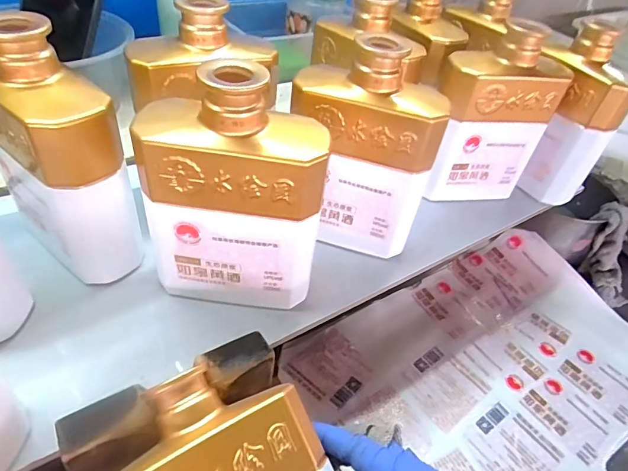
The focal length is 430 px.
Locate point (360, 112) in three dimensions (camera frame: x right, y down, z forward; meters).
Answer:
(0.032, -0.084, 0.297)

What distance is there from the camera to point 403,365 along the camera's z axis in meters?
0.439

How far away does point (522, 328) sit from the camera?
493 mm

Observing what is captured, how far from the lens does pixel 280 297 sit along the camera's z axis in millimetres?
313

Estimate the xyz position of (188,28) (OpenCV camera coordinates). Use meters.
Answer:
(-0.091, -0.149, 0.314)

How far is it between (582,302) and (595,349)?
0.066m

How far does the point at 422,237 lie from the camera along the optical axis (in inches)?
18.20

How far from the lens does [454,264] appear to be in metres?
0.559

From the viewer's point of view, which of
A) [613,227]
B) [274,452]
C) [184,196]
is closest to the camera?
[274,452]

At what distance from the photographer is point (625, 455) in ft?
1.277

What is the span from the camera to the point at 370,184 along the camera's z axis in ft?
1.088

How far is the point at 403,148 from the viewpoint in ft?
1.002

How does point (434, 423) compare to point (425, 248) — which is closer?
point (434, 423)

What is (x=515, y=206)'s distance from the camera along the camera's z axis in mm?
480

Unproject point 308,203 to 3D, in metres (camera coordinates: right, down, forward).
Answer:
(-0.003, -0.019, 0.261)

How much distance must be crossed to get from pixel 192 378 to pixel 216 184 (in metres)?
0.109

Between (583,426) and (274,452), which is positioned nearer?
(274,452)

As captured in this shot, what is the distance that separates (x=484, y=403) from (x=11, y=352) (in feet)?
1.287

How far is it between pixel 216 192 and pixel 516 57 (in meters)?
0.292

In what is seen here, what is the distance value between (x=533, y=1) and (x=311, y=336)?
3.320 feet

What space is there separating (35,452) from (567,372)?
1.544 ft

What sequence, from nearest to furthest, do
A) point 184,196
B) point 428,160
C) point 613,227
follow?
point 184,196 → point 428,160 → point 613,227
